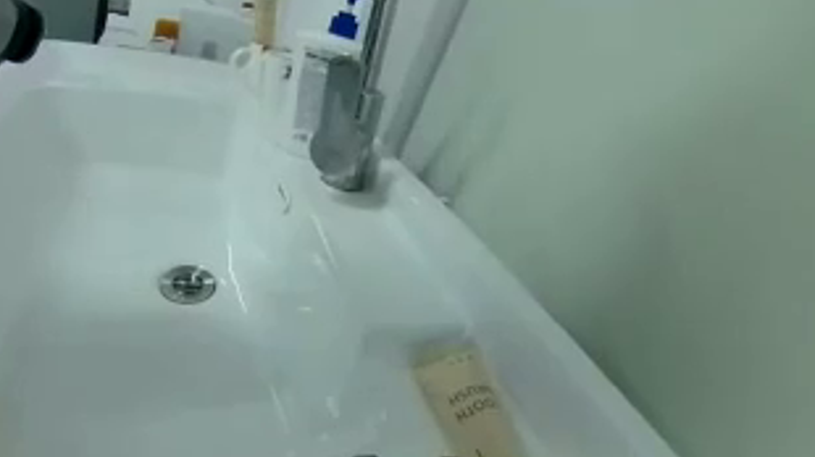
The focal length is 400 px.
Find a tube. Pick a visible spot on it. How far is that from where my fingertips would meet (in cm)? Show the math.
Where the fingertips would meet: pixel (395, 446), depth ≈ 10.7 cm
Tube: pixel (471, 408), depth ≈ 23.4 cm
Ahead = object depth − fingertip depth = 23.4 − 10.7 = 12.7 cm
Right of the fingertips ≈ 3.9 cm
Down from the fingertips ≈ 3.8 cm
Total distance = √(ahead² + right² + down²) = √(12.7² + 3.9² + 3.8²) = 13.8 cm
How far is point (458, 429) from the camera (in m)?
0.23
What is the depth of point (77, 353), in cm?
28.7
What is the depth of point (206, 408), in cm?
30.1
